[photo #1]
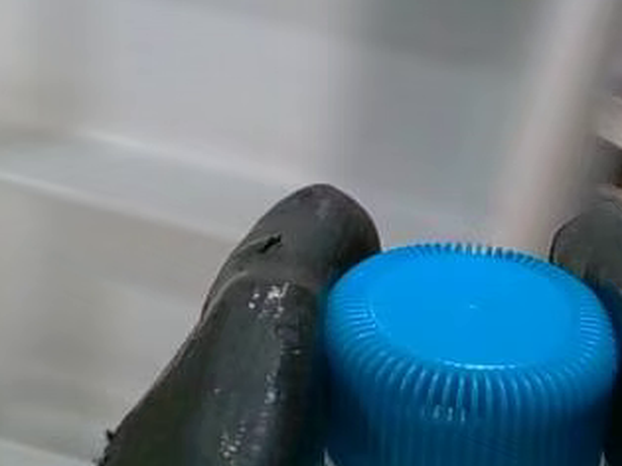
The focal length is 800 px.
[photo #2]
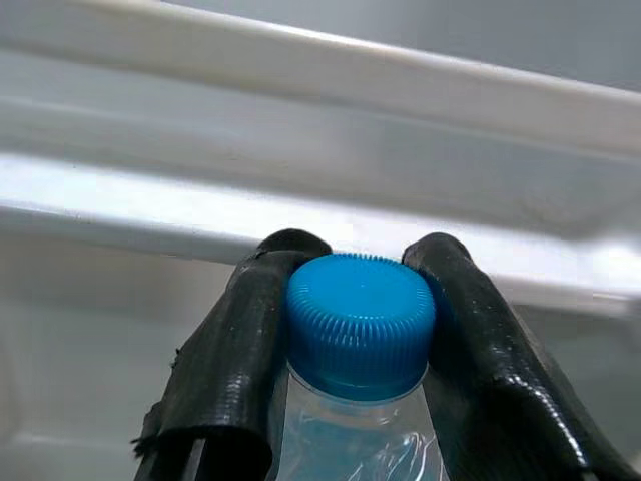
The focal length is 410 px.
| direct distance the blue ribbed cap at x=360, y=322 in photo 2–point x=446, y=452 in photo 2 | 2.7 cm. |
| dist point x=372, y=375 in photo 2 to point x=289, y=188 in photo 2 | 8.1 cm. |
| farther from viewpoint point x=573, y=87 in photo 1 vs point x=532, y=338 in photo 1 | Point x=573, y=87 in photo 1. |
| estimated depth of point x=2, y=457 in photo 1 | 64.2 cm. |
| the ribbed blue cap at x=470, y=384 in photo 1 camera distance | 6.7 cm. |
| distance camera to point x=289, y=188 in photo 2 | 13.7 cm. |
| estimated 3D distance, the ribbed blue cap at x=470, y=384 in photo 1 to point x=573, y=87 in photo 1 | 37.2 cm. |
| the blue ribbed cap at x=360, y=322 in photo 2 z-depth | 6.7 cm. |
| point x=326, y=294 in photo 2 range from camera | 7.3 cm. |
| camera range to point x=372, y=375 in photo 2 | 6.9 cm. |
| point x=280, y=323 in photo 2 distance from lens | 6.7 cm. |
